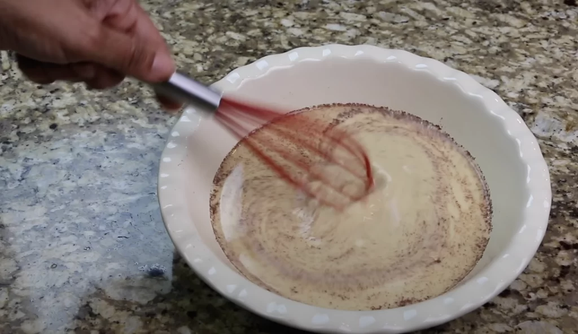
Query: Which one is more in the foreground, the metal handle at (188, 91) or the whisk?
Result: the metal handle
